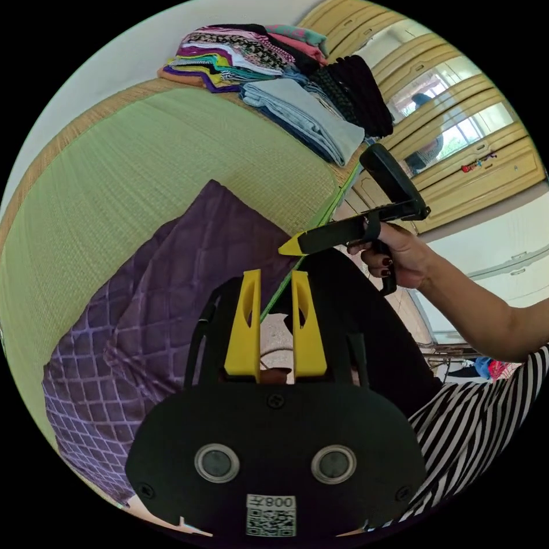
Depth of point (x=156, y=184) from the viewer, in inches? 11.3 inches
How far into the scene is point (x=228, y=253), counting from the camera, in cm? 26.5 centimetres
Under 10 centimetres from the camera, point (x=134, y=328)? No
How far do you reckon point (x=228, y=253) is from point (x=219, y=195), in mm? 110 millimetres
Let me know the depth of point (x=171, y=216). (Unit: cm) 29.0 centimetres
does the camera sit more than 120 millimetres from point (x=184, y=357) Yes
